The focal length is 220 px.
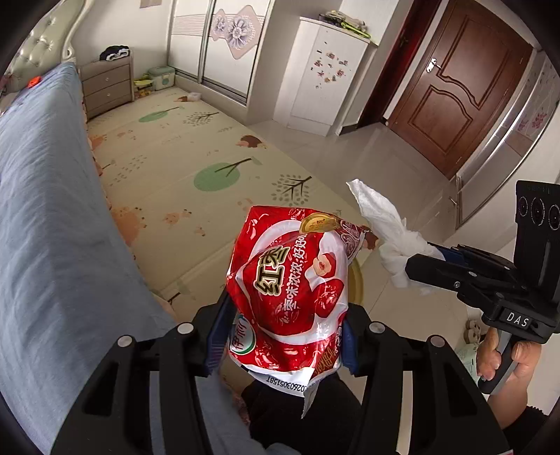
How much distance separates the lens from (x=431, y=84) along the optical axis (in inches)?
50.40

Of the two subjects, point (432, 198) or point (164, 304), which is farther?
point (432, 198)

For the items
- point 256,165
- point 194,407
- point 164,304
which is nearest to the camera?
point 194,407

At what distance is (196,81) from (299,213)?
171.5 cm

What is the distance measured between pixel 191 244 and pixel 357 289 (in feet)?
1.733

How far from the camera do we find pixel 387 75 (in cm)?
134.1

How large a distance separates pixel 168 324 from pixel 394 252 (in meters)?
0.277

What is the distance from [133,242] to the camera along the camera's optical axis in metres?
0.613

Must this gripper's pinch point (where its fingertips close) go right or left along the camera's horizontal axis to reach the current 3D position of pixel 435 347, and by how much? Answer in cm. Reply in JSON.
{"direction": "right", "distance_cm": 6.0}

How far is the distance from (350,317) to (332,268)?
0.97 inches

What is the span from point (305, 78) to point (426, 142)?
1519 mm

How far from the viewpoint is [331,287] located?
0.094 meters

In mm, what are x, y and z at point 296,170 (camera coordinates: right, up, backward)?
(75, 309, -1022)

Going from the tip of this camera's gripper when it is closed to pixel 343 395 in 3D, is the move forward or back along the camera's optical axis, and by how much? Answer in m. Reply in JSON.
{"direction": "forward", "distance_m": 0.070}

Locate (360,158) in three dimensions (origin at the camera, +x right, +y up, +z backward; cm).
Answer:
(52.6, 50.2, -130.0)

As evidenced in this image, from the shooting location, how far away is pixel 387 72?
130.9 centimetres

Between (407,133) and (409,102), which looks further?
(407,133)

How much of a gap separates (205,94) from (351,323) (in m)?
1.645

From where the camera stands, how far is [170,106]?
3.755 ft

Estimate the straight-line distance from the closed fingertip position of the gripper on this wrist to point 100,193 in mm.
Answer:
549

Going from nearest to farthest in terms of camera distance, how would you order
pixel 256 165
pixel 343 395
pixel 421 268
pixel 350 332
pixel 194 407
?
pixel 194 407 < pixel 350 332 < pixel 421 268 < pixel 343 395 < pixel 256 165

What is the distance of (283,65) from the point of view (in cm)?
96.7

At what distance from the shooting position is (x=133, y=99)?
1.118m

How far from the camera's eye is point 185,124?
1047 mm

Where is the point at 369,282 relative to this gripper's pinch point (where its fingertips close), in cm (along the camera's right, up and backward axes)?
(34.4, -15.3, -64.7)

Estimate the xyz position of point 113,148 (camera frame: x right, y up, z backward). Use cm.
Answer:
(-89.5, 45.8, -82.1)

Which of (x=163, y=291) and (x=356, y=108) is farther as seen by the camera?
(x=356, y=108)
